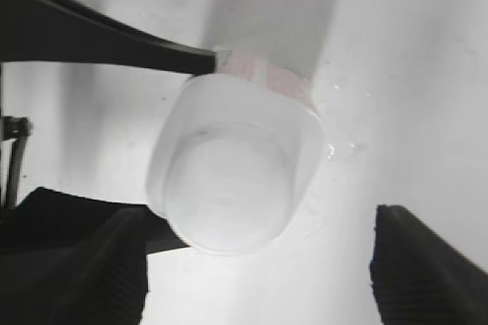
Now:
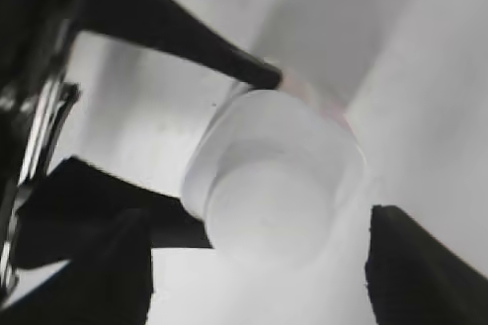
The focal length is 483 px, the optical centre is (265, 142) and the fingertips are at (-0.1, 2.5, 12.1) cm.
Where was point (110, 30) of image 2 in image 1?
[28, 57]
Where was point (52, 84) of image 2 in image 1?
out of view
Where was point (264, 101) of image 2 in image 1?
[206, 86]
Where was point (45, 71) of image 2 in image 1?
out of view
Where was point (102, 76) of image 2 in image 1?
[61, 101]
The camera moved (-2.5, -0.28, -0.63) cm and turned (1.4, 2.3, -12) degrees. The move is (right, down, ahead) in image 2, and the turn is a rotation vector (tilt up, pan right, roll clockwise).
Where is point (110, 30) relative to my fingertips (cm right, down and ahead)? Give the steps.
Same point in image 1: (28, 57)
Lens distortion: small
With the camera's turn undone = (28, 57) rotated by (-1.4, -2.3, 12) degrees = (27, 17)
Disparity in x = 27 - 110 = -83 px
Pixels from centre = 27 - 265 = -238 px
Depth = (focal length * move right - pixels from centre * move ahead) / disparity = (483 * (-2.5) - (-238) * (-0.63)) / (-83) = (-1207.5 - 149.94) / (-83) = -1357.44 / (-83) = 16.4 cm
Right of the camera = (x - centre x) * depth / focal length = (110 - 265) * 16.4 / 483 = -5.3 cm
Down from the camera = (y - centre y) * depth / focal length = (30 - 142) * 16.4 / 483 = -3.8 cm
From the fingertips = (right, down, depth) - fingertips = (-5.3, -3.8, 16.4) - (-0.1, 2.5, 12.1) = (-5.2, -6.3, 4.3) cm
Would closing now pinch that exact spot? no
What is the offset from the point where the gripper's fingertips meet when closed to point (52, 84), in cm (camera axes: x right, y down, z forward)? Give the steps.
Same point in image 1: out of view, so can't triangulate
Depth ≈ 15.6 cm
Right of the camera = (x - centre x) * depth / focal length = (52 - 265) * 15.6 / 483 = -6.9 cm
Down from the camera = (y - centre y) * depth / focal length = (84 - 142) * 15.6 / 483 = -1.9 cm
From the fingertips = (right, down, depth) - fingertips = (-6.9, -1.9, 15.6) - (-0.1, 2.5, 12.1) = (-6.8, -4.4, 3.5) cm
Would closing now pinch that exact spot? no
